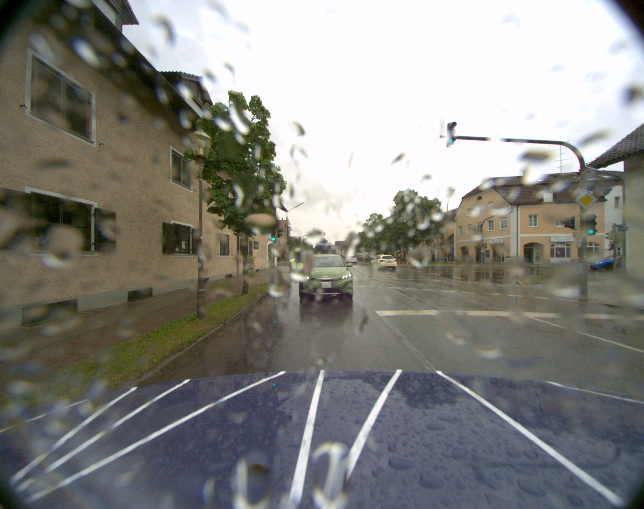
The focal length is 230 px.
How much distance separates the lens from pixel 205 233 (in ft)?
36.5

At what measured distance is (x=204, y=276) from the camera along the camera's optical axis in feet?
36.4

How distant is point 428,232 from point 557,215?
1535 centimetres

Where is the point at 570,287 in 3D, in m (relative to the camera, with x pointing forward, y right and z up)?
(10.85, 11.88, -1.47)

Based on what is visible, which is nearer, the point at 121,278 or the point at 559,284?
the point at 121,278

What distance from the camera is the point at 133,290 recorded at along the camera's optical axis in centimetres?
713

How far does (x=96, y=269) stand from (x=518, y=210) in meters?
40.2

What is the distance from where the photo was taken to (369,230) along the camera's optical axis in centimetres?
7248

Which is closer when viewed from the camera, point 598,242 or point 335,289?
point 335,289

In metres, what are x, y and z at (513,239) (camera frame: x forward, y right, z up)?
(30.10, 25.38, 2.33)

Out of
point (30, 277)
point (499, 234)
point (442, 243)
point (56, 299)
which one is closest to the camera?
point (30, 277)

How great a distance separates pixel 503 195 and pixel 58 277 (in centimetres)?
4168

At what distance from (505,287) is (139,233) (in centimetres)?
1596

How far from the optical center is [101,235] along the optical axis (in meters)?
6.10

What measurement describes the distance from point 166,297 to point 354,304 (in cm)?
684

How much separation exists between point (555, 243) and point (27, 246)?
43587 millimetres

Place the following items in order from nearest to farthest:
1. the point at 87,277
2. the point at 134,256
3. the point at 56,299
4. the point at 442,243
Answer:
1. the point at 56,299
2. the point at 87,277
3. the point at 134,256
4. the point at 442,243

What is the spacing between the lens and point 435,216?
3668cm

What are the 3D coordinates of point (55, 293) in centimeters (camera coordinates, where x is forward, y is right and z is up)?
(515, -609, -82)

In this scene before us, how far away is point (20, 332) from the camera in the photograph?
15.0 ft

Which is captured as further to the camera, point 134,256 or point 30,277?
point 134,256

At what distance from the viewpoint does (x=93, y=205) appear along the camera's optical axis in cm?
595

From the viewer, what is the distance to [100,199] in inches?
241
